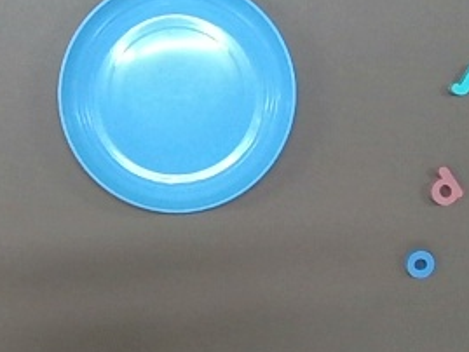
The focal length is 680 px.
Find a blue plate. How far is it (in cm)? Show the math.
Position in the image: (176, 77)
Edges: (60, 94), (295, 94)
Size in pixels = 295 - 60 = 235 px
Physical size ≈ 19.7 cm
Distance from the camera = focal length · physical size / size in pixels = 680 · 19.7 / 235 = 57.0 cm
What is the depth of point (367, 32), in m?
0.584
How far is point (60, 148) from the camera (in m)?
0.591
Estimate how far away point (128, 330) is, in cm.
60.8
